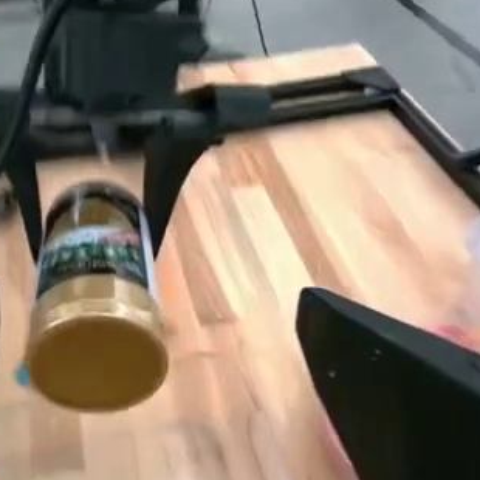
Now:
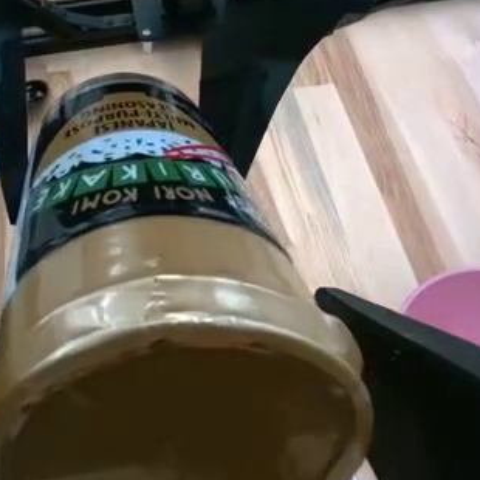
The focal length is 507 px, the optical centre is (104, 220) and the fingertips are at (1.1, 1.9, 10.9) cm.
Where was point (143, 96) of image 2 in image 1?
[100, 201]
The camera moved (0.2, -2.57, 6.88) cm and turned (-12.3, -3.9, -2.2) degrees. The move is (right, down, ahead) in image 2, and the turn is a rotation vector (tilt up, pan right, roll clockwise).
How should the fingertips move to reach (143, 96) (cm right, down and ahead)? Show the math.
In image 1: (100, 201)
Lens distortion: small
With the camera's turn undone = (100, 201) rotated by (12.3, 3.9, 2.2) degrees = (138, 90)
Disparity in y = 90 - 96 = -6 px, too small to triangulate
Depth by eye ≈ 13.1 cm
Right of the camera = (x - centre x) * depth / focal length = (143 - 104) * 13.1 / 507 = 1.0 cm
Down from the camera = (y - centre y) * depth / focal length = (96 - 220) * 13.1 / 507 = -3.2 cm
From the fingertips = (right, down, depth) - fingertips = (1.0, -3.2, 13.1) - (1.1, 1.9, 10.9) = (-0.1, -5.1, 2.2) cm
Would closing now pinch that exact spot? no
